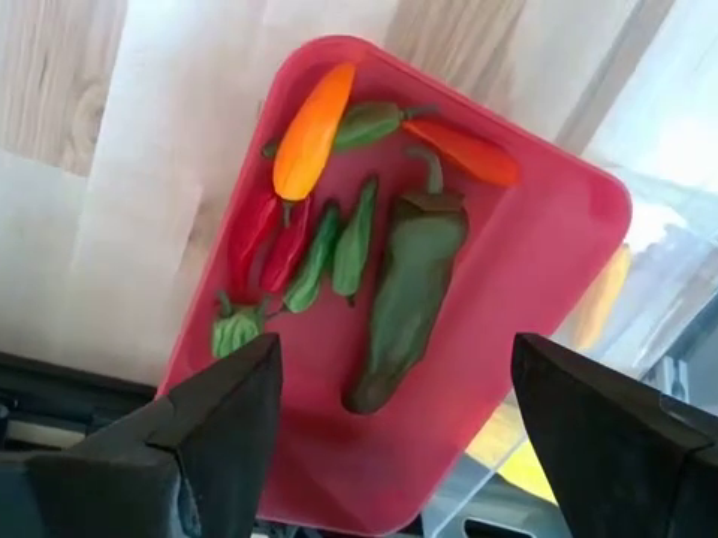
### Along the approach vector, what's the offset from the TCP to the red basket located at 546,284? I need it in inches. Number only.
3

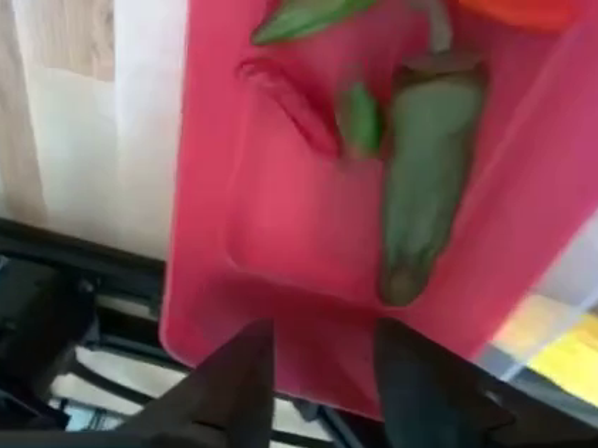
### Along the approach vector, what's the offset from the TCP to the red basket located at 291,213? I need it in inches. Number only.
5

